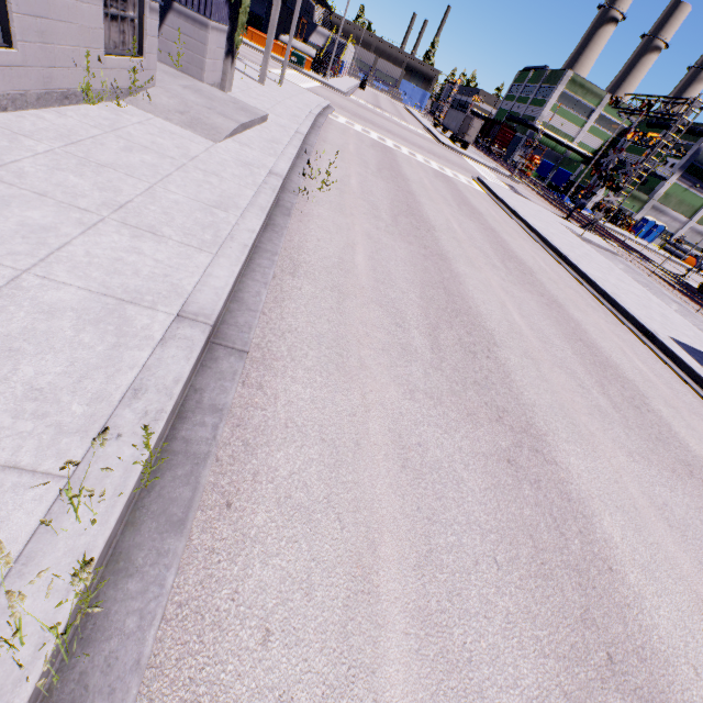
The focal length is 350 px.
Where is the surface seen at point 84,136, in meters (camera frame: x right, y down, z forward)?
(-4.12, -3.31, 5.41)

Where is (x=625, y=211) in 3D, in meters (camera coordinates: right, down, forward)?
(42.47, -21.70, 54.47)

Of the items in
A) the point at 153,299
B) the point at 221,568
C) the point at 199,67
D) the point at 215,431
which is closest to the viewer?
the point at 221,568

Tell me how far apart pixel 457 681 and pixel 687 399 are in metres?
9.28

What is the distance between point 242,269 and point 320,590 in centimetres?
376

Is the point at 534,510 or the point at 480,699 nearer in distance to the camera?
the point at 480,699

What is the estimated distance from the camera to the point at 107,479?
2111mm

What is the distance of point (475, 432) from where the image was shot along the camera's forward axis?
168 inches

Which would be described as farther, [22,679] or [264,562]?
[264,562]

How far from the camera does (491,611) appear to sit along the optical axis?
8.96ft

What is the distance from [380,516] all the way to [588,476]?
126 inches

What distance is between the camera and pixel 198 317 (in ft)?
11.3

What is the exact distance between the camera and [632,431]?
19.4 ft

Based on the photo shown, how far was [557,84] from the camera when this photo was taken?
58219mm

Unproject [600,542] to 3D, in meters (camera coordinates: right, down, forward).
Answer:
(2.64, 2.02, 3.73)

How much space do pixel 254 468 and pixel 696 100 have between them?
3283 cm

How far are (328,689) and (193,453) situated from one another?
5.61 feet

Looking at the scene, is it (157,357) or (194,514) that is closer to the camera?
(194,514)

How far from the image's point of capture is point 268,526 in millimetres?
2551

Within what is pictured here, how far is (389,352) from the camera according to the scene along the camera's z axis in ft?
15.8

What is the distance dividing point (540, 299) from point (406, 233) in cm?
407

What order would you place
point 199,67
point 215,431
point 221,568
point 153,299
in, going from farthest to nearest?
point 199,67, point 153,299, point 215,431, point 221,568

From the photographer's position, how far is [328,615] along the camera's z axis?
2.29 meters
